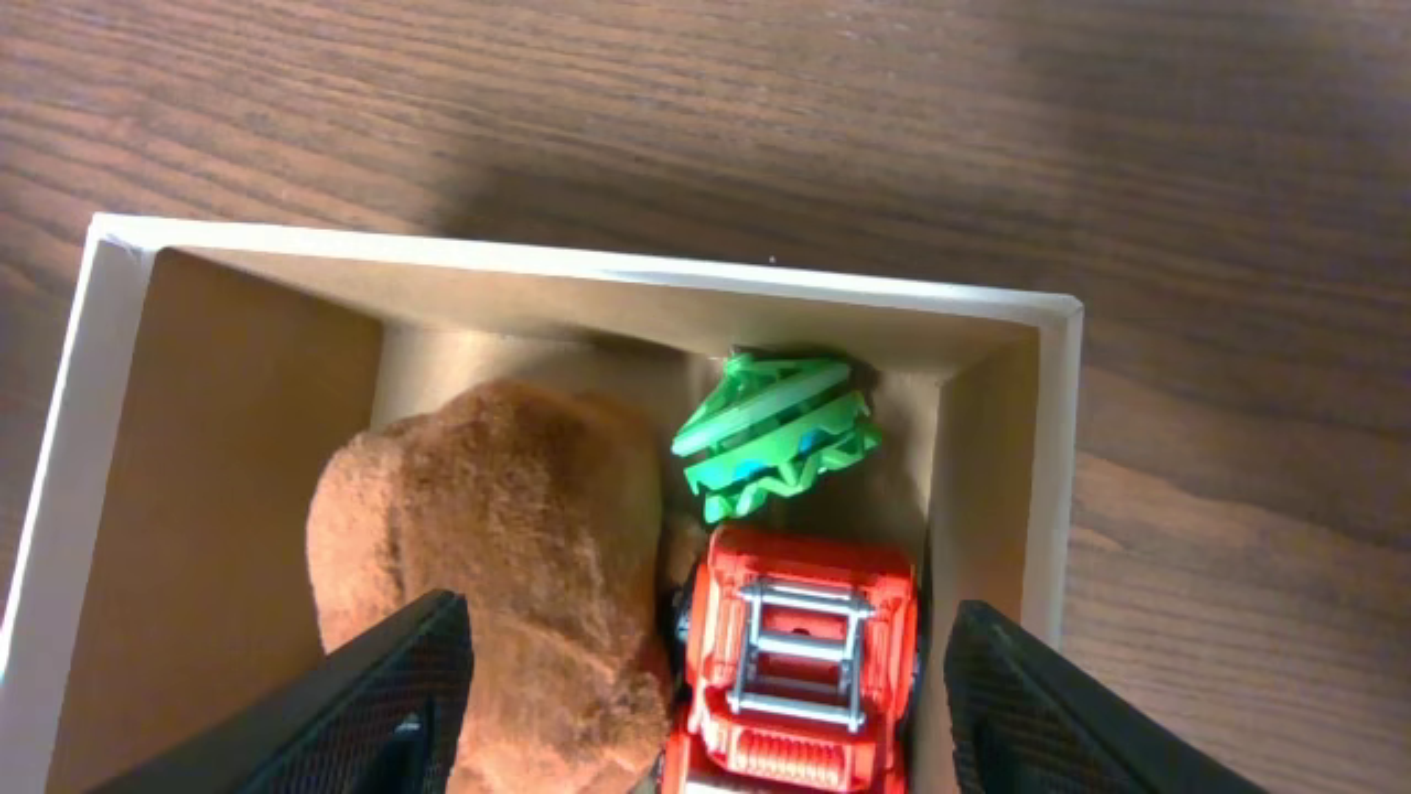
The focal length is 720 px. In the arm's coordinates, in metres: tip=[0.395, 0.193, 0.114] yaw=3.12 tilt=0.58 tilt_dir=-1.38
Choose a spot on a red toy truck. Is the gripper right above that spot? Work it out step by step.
Red toy truck: at (801, 603)
Going straight down, the gripper lands at: (739, 593)
Error right in the picture ≈ 0.014 m
Error up in the picture ≈ -0.002 m
Picture right, in the arm's axes = (cos(yaw), sin(yaw)) = (cos(3.12), sin(3.12)) = (-1.000, 0.022)
Picture up, in the arm's axes = (-sin(yaw), cos(yaw)) = (-0.022, -1.000)
Move = error right × picture right + error up × picture up = 0.014 × (-1.000, 0.022) + (-0.002) × (-0.022, -1.000) = (-0.014, 0.002) m
New position = tip + move = (0.395, 0.193) + (-0.014, 0.002) = (0.381, 0.195) m
Length of the move = √((-0.014)² + 0.002²) = 0.014 m
Lined up (within 0.02 m)? 0.014 < 0.02, so yes
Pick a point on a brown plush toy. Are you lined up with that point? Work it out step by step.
Brown plush toy: at (492, 499)
Going straight down, the gripper lands at: (739, 593)
Error right in the picture ≈ -0.047 m
Error up in the picture ≈ 0.020 m
Picture right, in the arm's axes = (cos(yaw), sin(yaw)) = (cos(3.12), sin(3.12)) = (-1.000, 0.022)
Picture up, in the arm's axes = (-sin(yaw), cos(yaw)) = (-0.022, -1.000)
Move = error right × picture right + error up × picture up = -0.047 × (-1.000, 0.022) + 0.020 × (-0.022, -1.000) = (0.047, -0.021) m
New position = tip + move = (0.395, 0.193) + (0.047, -0.021) = (0.442, 0.172) m
Length of the move = √(0.047² + (-0.021)²) = 0.051 m
Lined up (within 0.02 m)? 0.051 ≥ 0.02, so no
